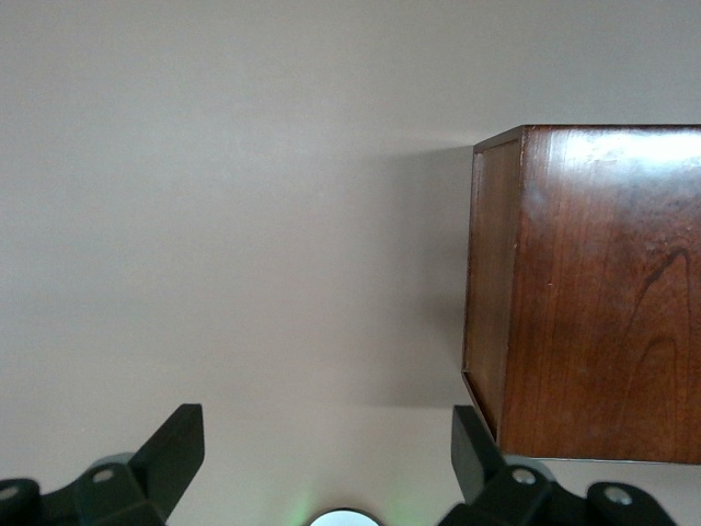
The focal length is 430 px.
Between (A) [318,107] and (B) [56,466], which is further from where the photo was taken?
(B) [56,466]

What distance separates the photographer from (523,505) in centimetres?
9.4

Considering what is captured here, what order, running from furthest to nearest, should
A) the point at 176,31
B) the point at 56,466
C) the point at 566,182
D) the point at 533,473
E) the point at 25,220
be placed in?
1. the point at 56,466
2. the point at 25,220
3. the point at 176,31
4. the point at 566,182
5. the point at 533,473

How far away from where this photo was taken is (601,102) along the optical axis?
57.9cm

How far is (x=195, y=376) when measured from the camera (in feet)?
2.26

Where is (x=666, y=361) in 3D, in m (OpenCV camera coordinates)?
(0.315, 0.094, 0.423)

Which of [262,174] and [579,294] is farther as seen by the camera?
[262,174]

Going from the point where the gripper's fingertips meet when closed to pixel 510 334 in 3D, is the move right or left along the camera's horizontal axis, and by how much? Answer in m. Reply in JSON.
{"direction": "right", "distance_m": 0.169}

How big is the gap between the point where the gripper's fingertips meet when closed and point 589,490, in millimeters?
92

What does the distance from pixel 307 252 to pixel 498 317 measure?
0.988ft

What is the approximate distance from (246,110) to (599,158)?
45.7cm

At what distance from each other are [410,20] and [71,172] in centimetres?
54.5

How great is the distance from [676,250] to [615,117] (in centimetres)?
26.7

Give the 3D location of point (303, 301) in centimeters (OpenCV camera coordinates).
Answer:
(-7.7, 5.3, 65.6)

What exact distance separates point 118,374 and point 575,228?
0.70 m

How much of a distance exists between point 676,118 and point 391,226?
0.42m

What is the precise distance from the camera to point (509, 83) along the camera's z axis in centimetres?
58.1

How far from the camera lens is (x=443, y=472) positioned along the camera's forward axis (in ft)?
2.28

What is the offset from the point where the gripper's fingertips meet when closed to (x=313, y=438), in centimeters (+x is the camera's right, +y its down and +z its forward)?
(-5.6, 22.0, 53.4)

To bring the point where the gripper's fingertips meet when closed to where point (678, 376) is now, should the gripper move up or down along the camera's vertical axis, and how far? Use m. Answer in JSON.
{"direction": "down", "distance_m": 0.048}

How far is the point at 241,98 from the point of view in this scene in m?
0.60

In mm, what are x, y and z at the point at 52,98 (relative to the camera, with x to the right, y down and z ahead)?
(-445, -250, 620)

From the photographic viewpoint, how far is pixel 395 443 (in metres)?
0.69

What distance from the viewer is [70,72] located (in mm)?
612

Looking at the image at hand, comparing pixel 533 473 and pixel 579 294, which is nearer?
pixel 533 473

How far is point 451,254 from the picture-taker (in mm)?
628

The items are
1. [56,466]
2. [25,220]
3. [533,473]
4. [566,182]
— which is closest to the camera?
[533,473]
